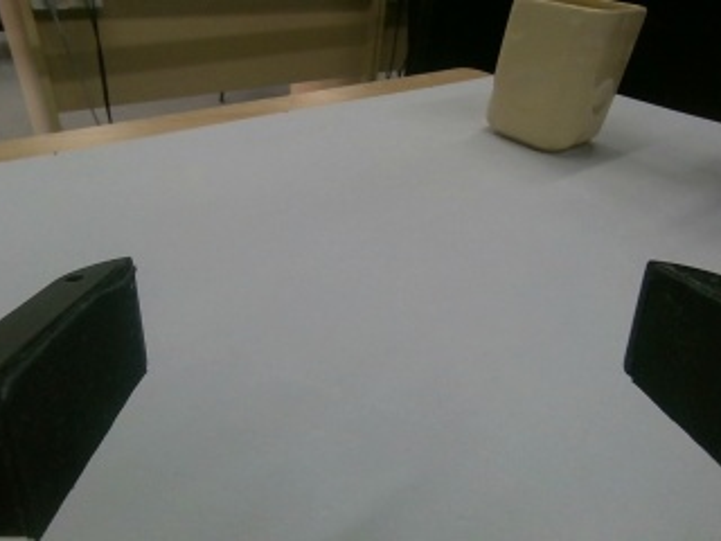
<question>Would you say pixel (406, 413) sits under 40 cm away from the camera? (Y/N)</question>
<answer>Y</answer>
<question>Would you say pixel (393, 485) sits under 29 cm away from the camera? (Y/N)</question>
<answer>Y</answer>
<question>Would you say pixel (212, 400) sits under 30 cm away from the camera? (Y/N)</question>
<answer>Y</answer>
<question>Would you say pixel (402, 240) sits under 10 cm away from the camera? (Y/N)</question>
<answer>N</answer>
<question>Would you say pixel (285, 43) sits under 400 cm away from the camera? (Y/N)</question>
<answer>Y</answer>
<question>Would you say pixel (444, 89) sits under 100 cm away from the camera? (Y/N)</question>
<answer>Y</answer>
